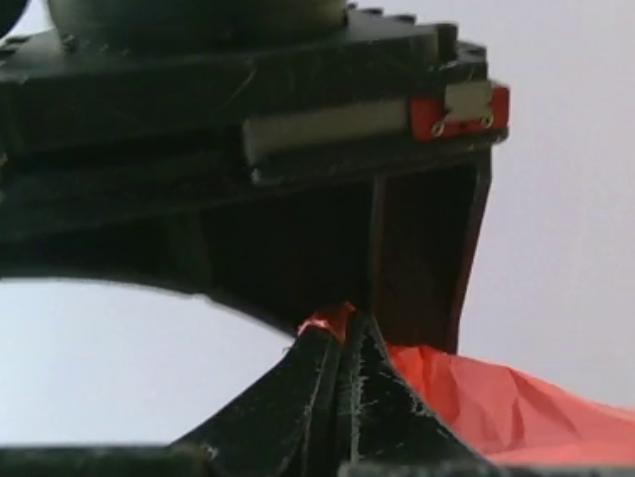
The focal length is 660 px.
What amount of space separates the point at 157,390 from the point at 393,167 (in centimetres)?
57.8

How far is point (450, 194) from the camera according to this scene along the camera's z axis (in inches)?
5.50

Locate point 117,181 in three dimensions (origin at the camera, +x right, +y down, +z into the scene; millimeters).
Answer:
(-32, -9, 110)

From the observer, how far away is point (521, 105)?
0.603m

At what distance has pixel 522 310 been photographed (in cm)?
62.0

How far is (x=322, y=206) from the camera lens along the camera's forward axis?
0.138 meters

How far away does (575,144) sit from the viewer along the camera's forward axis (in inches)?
23.49

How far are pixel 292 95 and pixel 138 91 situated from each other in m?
0.023

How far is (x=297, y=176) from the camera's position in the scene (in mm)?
111

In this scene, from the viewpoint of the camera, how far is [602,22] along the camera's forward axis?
0.582 meters

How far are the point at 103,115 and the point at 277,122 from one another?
0.026 meters

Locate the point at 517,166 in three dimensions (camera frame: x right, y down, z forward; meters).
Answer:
(0.191, -0.069, 0.609)

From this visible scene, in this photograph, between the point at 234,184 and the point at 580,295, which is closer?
the point at 234,184

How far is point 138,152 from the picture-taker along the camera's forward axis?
0.360 ft

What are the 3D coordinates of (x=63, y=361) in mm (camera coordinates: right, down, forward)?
(-243, 118, 661)

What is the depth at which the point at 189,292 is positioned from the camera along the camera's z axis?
131 millimetres

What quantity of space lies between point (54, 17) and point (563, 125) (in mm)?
559

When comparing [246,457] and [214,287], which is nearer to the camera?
[246,457]

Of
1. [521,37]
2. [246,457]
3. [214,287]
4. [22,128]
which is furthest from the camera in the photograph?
[521,37]

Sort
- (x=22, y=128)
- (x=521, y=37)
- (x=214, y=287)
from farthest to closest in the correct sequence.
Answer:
(x=521, y=37) → (x=214, y=287) → (x=22, y=128)

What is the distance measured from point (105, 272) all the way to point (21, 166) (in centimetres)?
2.6

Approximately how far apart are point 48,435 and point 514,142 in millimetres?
531

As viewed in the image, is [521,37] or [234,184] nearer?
[234,184]
